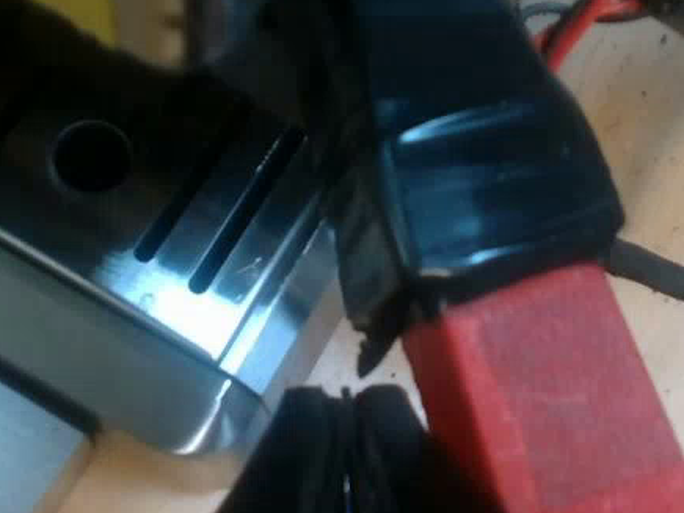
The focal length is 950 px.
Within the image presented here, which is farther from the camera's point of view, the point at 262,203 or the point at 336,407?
the point at 262,203

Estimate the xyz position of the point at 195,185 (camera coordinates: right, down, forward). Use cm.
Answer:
(-3.7, -1.8, 24.0)

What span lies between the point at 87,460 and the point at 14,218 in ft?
0.228

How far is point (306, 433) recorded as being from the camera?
101 mm

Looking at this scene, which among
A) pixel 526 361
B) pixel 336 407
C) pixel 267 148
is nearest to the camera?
pixel 526 361

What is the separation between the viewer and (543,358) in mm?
89

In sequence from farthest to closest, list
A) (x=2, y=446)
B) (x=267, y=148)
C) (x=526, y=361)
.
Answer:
(x=267, y=148)
(x=2, y=446)
(x=526, y=361)

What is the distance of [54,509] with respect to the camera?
24.8cm

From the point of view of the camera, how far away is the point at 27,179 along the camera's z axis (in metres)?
0.232

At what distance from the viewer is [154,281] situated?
23.1 cm

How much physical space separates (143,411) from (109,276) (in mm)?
34

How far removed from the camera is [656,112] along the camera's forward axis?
0.342 m

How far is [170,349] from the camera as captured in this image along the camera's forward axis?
0.229 m

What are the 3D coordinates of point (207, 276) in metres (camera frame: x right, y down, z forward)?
(-0.033, 0.005, 0.235)

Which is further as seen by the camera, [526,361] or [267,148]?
[267,148]

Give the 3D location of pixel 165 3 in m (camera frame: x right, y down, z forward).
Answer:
(-0.011, -0.016, 0.060)

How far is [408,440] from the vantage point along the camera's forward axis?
10.0 centimetres

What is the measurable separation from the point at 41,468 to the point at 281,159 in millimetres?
96

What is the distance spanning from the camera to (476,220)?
0.294ft

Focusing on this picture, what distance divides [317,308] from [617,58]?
0.549ft

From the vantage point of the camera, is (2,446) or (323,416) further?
(2,446)

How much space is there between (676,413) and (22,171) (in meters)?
0.214
